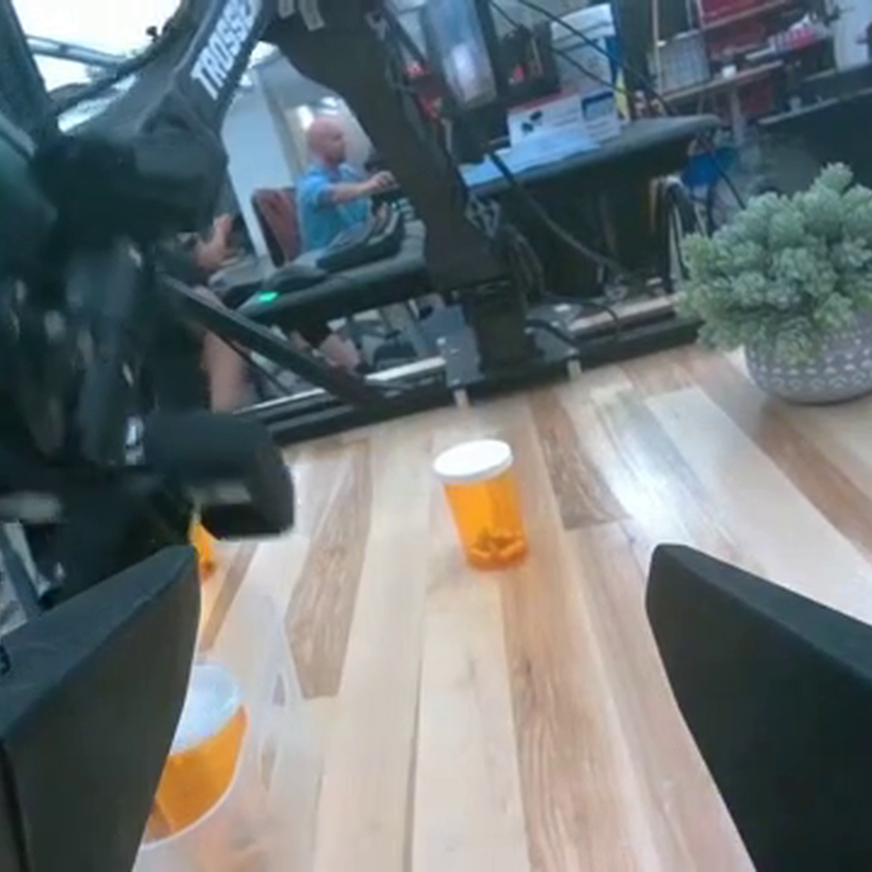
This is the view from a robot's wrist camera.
quick check: the spiky green plant left or right of the tool tip -> I'm going with right.
Is the white cap located at (471, 461) right of the gripper or left of it? -> Right, I think.
